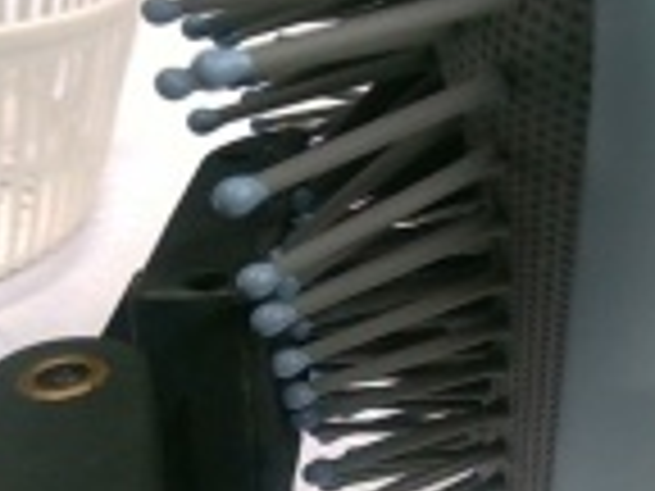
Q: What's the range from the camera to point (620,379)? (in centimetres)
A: About 8.0 centimetres.
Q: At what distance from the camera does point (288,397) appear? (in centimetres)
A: Roughly 9.1 centimetres.
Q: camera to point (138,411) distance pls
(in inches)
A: 2.9 inches or so.
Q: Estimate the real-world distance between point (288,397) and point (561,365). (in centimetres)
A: Around 2.5 centimetres, point to point.
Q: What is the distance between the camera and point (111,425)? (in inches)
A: About 2.9 inches.
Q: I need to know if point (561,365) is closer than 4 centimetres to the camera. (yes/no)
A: No.
